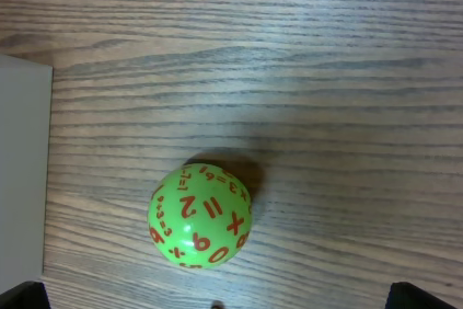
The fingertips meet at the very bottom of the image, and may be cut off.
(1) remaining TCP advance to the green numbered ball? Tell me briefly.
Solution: Approx. 9.3 centimetres.
